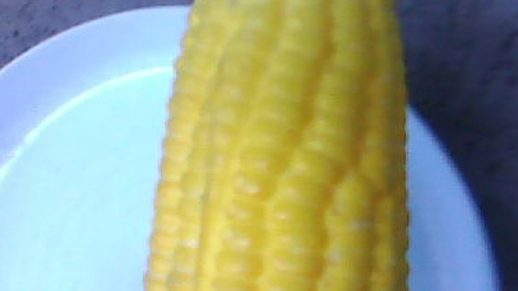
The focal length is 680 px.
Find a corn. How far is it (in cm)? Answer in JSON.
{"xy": [277, 288], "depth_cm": 10.3}
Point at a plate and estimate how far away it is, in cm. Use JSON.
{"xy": [18, 257], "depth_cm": 23.0}
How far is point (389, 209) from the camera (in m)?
0.11
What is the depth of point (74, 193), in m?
0.23
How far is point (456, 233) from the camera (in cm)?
19.0
